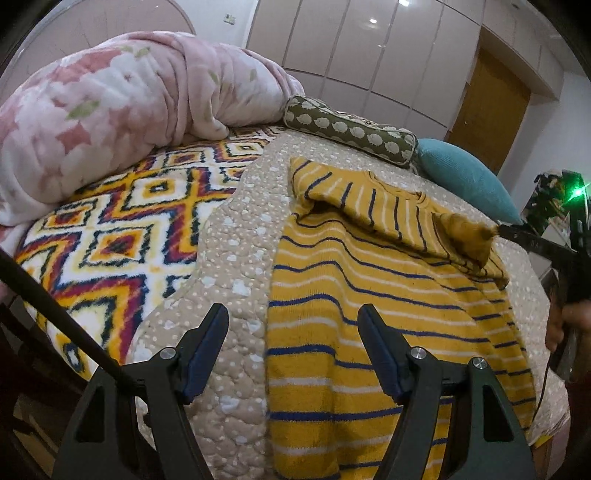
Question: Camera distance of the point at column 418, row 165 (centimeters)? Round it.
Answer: 59

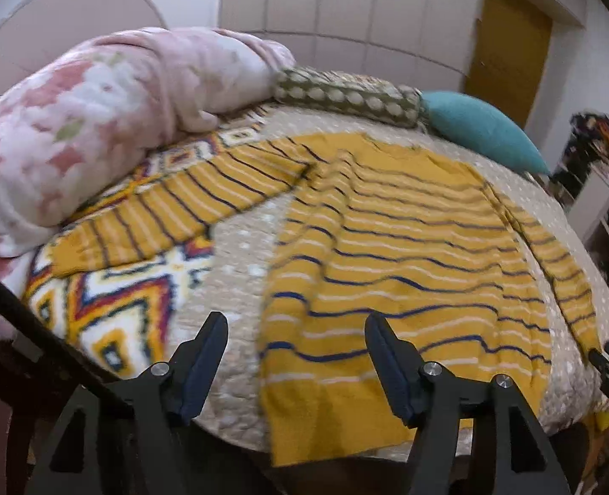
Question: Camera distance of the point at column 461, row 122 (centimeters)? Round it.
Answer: 54

